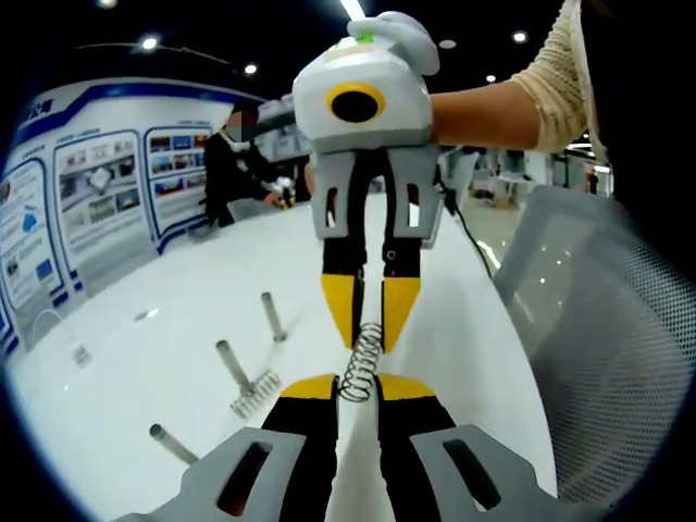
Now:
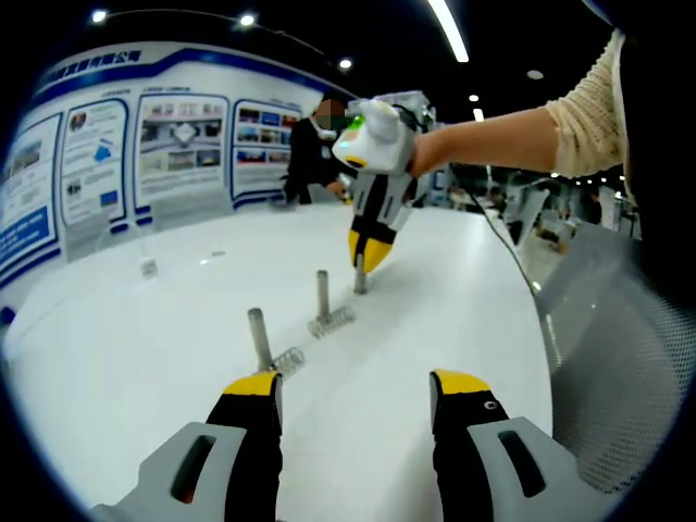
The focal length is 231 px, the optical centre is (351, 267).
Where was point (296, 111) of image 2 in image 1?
[206, 128]
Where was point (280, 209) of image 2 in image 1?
[202, 238]
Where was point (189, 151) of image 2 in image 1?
[108, 197]
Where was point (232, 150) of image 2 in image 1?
[149, 185]
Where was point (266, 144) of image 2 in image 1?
[182, 170]
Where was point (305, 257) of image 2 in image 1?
[225, 296]
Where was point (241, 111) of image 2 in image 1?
[152, 141]
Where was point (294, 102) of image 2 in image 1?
[202, 120]
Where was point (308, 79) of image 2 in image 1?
[214, 93]
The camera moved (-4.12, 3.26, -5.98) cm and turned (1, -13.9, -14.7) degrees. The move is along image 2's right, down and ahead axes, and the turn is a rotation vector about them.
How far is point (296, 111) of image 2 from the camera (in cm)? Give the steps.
In image 1: (206, 128)
Lens distortion: too large to triangulate
Depth ≈ 229.2 cm
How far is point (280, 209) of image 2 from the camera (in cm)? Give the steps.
In image 1: (202, 238)
Lens distortion: too large to triangulate
Depth ≈ 105.8 cm
